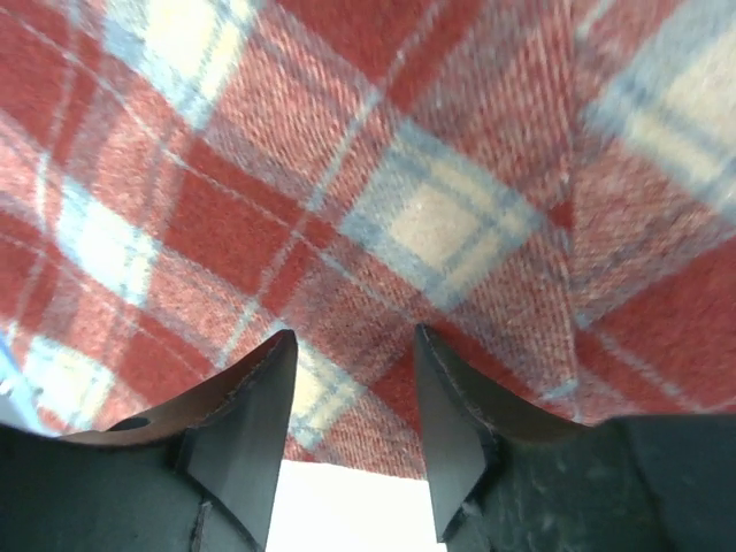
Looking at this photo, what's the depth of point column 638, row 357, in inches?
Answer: 4.7
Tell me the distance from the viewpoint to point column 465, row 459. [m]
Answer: 0.068
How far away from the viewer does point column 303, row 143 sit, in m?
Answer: 0.132
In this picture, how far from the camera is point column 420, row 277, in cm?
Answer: 13.6
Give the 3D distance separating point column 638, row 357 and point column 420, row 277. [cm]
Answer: 6.3
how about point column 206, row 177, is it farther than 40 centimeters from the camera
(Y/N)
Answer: N
